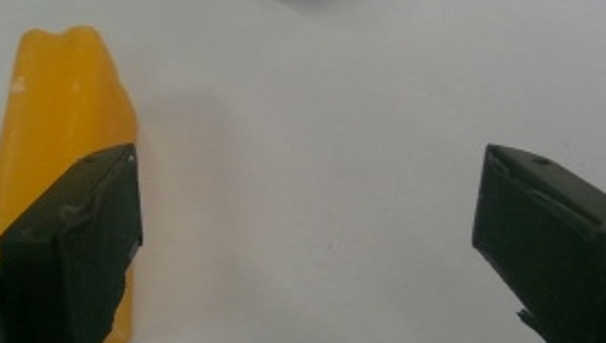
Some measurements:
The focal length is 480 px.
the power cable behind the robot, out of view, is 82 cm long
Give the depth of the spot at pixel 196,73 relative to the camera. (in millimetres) 242
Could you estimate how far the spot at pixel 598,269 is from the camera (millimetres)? 70
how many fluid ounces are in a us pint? there are 16 us fluid ounces in a us pint.
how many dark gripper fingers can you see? two
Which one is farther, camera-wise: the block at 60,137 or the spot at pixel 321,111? spot at pixel 321,111
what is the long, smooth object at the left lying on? it's lying on a plain white surface.
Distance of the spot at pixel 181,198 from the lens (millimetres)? 212
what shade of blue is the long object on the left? it's not blue, it's orange-yellow
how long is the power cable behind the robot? the power cable is 82 cm long.
